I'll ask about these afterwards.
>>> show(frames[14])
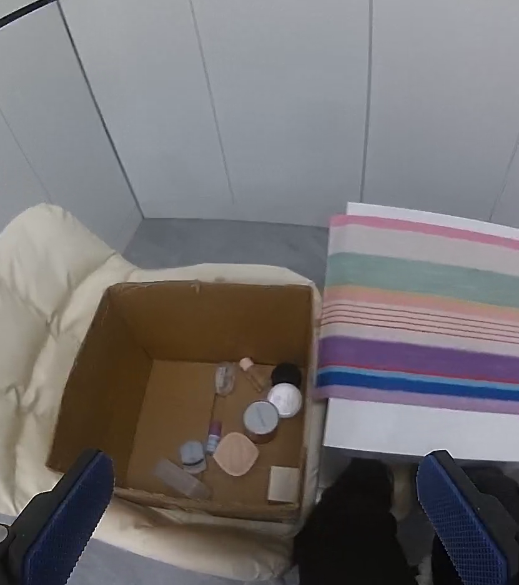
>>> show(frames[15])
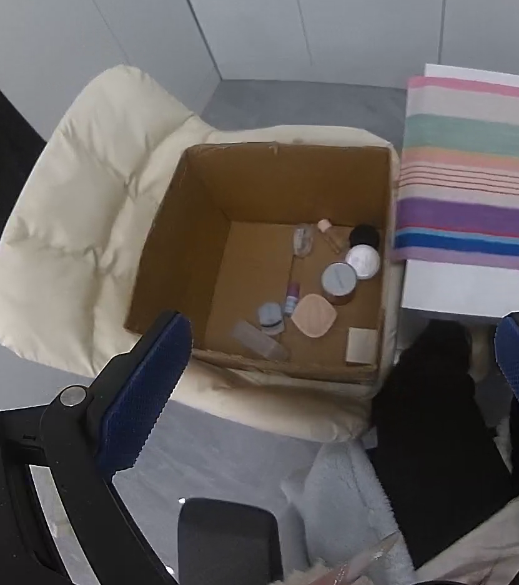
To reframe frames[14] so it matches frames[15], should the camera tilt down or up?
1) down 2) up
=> 1
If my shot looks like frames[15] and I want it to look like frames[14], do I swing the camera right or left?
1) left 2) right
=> 2
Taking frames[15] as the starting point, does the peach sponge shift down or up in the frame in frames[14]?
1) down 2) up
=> 1
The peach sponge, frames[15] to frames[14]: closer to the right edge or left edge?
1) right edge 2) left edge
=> 2
